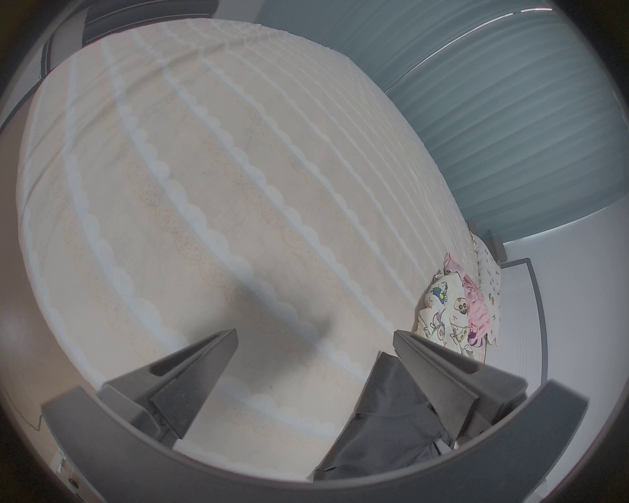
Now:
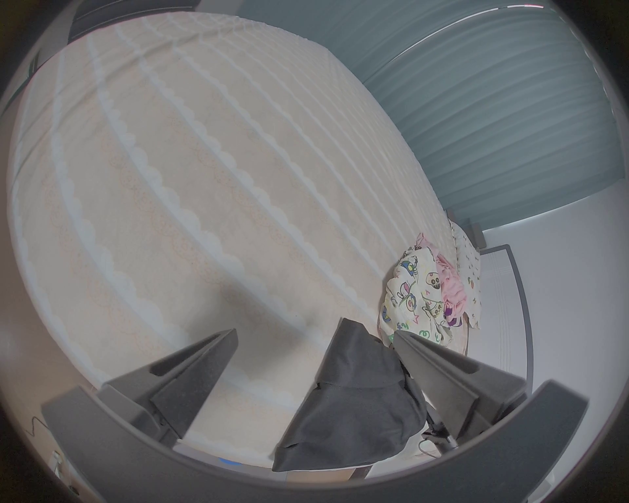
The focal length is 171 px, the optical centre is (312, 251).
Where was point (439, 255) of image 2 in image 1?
[465, 277]
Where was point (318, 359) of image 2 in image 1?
[358, 391]
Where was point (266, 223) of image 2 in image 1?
[316, 265]
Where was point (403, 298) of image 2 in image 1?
[435, 328]
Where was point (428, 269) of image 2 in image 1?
[457, 295]
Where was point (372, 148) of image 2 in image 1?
[403, 167]
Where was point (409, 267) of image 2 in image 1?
[440, 295]
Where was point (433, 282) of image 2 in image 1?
[461, 307]
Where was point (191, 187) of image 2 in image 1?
[239, 229]
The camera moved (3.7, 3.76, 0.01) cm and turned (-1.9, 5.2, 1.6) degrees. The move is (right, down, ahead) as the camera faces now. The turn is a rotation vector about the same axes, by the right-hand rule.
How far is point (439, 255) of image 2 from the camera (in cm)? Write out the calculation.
Same point in image 1: (465, 277)
Lens distortion: too large to triangulate
Estimated depth ≈ 43.9 cm
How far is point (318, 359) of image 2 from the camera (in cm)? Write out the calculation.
Same point in image 1: (358, 391)
Lens distortion: too large to triangulate
Estimated depth ≈ 17.3 cm
